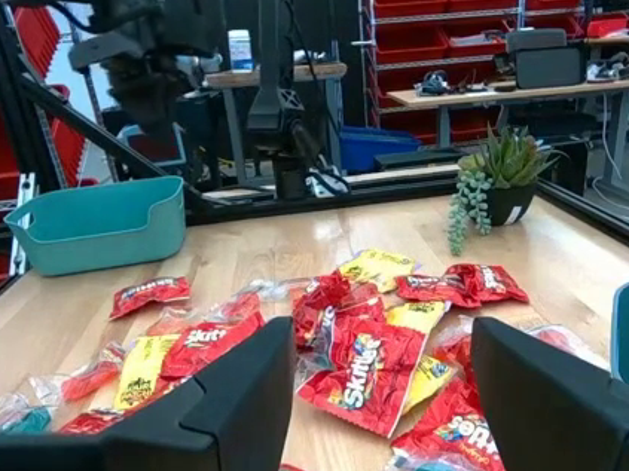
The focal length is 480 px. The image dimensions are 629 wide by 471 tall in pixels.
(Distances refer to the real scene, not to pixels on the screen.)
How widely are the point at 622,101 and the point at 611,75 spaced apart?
0.541 feet

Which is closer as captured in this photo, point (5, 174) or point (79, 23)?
point (79, 23)

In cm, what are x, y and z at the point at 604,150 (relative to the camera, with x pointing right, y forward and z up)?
(171.2, 276.1, 50.0)

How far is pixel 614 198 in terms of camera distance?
8.316ft

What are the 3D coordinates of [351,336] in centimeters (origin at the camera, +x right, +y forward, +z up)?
(2.8, 35.9, -7.6)

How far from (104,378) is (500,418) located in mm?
374

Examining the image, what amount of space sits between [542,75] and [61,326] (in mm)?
2526

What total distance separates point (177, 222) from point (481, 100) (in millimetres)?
1971

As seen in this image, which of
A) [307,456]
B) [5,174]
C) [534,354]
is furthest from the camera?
[5,174]

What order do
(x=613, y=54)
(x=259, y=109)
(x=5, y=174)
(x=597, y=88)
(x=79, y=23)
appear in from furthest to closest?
1. (x=613, y=54)
2. (x=597, y=88)
3. (x=5, y=174)
4. (x=259, y=109)
5. (x=79, y=23)

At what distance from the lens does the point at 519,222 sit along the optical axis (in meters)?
0.63

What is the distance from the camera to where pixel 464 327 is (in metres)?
0.41

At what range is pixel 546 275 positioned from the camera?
47.9 cm

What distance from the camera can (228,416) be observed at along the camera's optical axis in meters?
0.06

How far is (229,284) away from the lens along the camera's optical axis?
540 millimetres

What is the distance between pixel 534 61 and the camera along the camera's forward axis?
2.38m

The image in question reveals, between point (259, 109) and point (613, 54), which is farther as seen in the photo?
point (613, 54)

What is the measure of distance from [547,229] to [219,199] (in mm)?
487

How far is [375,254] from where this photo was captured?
552 mm

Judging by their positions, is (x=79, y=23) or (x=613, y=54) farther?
(x=613, y=54)

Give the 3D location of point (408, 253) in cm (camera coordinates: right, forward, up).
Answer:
(11.2, 57.2, -2.2)

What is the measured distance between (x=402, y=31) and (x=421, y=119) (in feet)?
1.71

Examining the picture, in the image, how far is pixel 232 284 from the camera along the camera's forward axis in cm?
53.9
